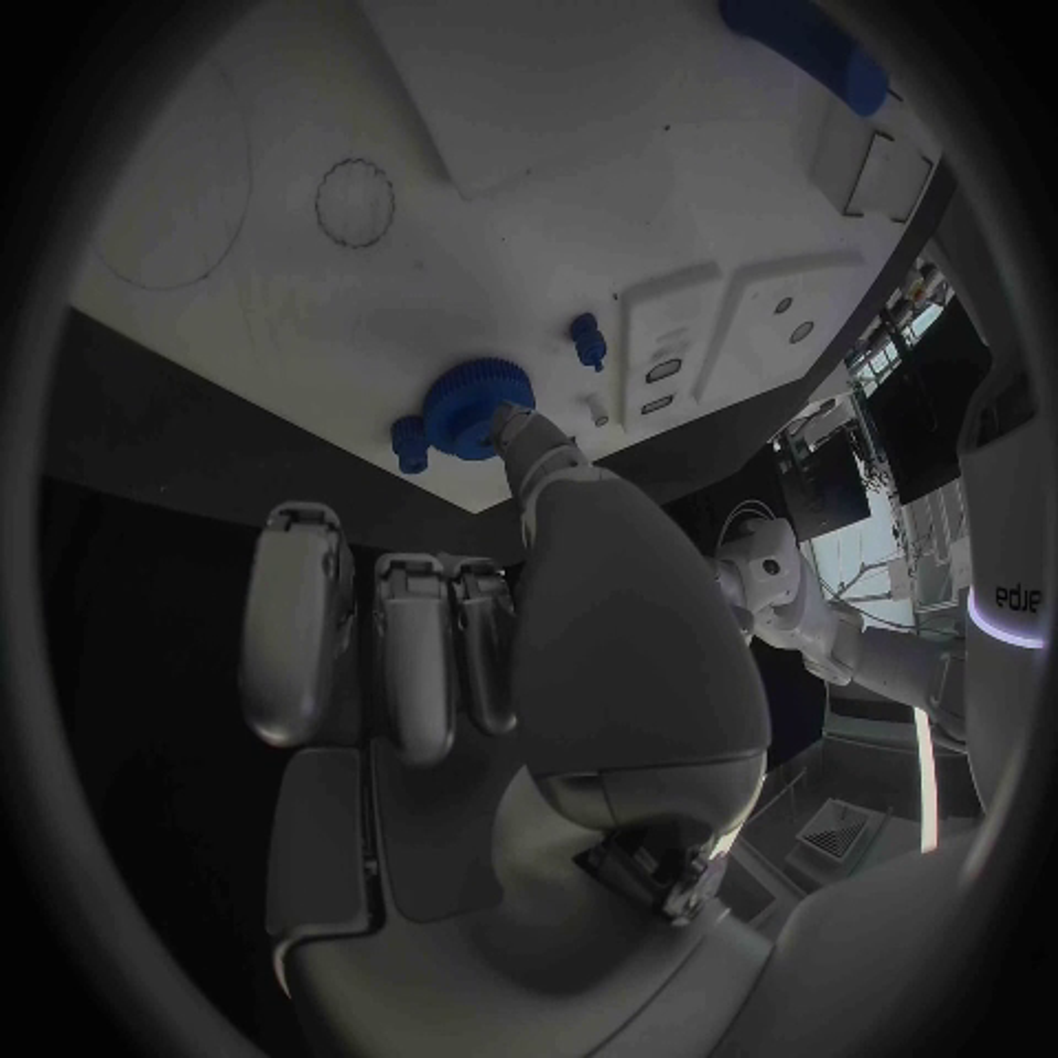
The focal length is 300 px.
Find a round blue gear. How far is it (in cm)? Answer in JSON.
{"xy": [461, 406], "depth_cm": 13.4}
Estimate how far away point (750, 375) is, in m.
0.190
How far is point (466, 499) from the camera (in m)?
0.273
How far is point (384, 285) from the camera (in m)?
0.082
